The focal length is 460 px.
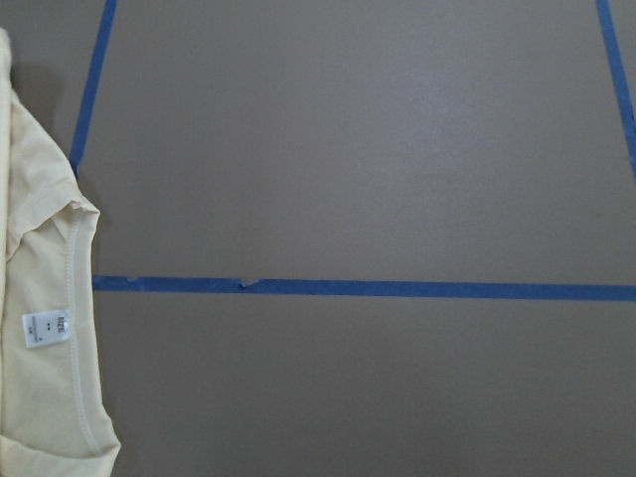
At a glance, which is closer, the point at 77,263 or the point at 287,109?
the point at 77,263

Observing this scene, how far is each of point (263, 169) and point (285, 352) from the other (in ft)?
0.413

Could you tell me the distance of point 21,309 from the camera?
11.15 inches

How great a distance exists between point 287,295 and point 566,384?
173mm

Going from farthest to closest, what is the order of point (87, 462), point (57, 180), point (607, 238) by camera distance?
point (57, 180) → point (607, 238) → point (87, 462)

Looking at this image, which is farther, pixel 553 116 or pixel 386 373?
pixel 553 116

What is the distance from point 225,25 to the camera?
1.203 feet

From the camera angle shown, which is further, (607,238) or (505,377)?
(607,238)

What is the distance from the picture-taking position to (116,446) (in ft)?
0.840

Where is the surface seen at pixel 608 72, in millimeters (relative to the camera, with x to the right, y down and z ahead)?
(216, -123, 341)

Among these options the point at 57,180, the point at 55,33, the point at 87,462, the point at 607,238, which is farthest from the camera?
the point at 55,33

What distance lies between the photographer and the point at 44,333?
0.279 m

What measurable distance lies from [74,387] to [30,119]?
0.199 metres

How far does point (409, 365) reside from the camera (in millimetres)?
274

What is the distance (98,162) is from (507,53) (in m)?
0.314

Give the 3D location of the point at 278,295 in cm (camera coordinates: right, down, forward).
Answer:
(-2.5, 3.7, 28.9)

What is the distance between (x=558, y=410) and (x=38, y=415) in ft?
0.977

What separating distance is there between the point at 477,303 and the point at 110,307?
0.230m

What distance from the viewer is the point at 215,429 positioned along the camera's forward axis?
0.263 metres

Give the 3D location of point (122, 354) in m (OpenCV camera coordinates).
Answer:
(-0.119, 0.071, 0.279)

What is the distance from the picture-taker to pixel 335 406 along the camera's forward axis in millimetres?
267

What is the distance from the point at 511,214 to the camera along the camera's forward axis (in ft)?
1.000

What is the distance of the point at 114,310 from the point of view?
28.9 centimetres
